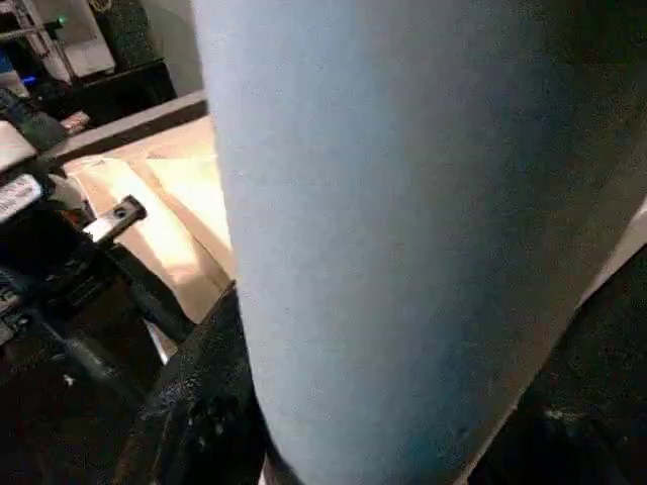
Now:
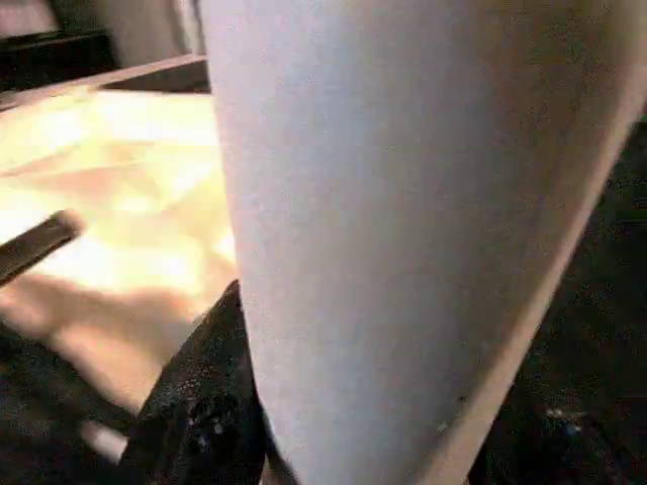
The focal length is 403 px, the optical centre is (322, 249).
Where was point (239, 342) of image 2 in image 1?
on the gripper
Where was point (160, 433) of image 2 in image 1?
on the gripper
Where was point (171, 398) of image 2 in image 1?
on the gripper
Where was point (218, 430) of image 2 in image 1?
on the gripper
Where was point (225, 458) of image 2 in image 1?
on the gripper
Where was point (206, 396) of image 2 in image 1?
on the gripper
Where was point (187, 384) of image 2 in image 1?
on the gripper
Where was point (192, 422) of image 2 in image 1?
on the gripper
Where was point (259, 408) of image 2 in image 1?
on the gripper
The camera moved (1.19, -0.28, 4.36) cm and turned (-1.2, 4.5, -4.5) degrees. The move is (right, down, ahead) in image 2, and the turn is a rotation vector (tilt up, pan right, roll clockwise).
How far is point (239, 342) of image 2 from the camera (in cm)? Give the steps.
Same point in image 1: it moves with the camera, so can't triangulate
Estimated depth ≈ 8.1 cm
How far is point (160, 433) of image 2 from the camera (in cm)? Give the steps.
Same point in image 1: it moves with the camera, so can't triangulate
Estimated depth ≈ 6.3 cm
